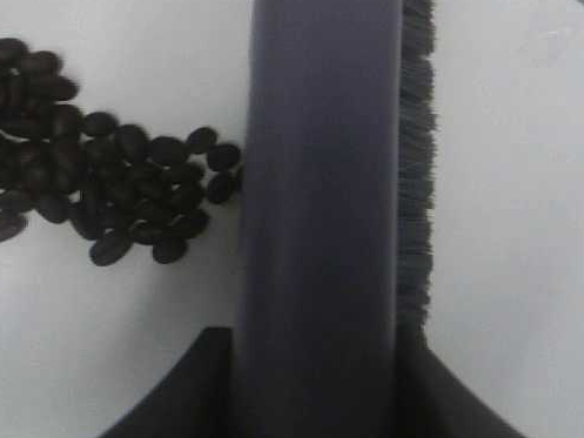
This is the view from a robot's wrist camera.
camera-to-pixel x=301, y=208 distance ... 9.4 centimetres
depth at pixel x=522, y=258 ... 19.5 centimetres
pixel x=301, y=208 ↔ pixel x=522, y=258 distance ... 12.7 centimetres
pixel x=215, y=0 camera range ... 16.1 centimetres
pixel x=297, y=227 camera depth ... 9.4 centimetres
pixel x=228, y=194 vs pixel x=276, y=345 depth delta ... 7.0 centimetres
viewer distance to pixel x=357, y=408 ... 9.3 centimetres
